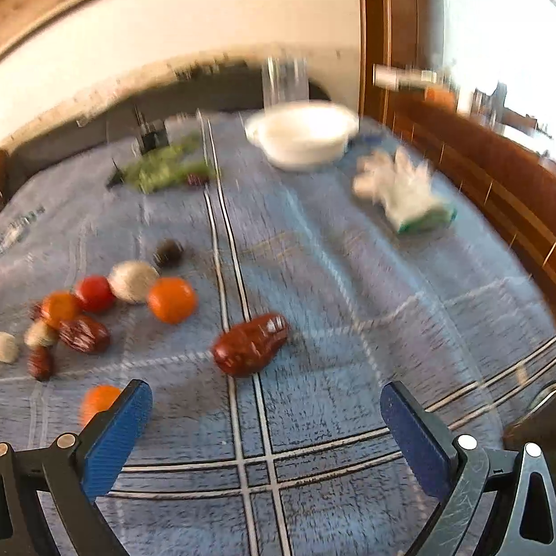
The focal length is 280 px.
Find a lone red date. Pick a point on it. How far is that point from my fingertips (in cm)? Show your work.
Where the fingertips would meet: pixel (268, 378), depth ≈ 12.9 cm
Lone red date: pixel (251, 345), depth ≈ 14.4 cm
Ahead = object depth − fingertip depth = 14.4 − 12.9 = 1.5 cm
Right of the fingertips ≈ -0.9 cm
Down from the fingertips ≈ -1.4 cm
Straight-line distance = √(ahead² + right² + down²) = √(1.5² + (-0.9)² + (-1.4)²) = 2.2 cm
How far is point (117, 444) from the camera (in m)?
0.073
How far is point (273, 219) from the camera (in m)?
0.243
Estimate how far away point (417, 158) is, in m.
0.341
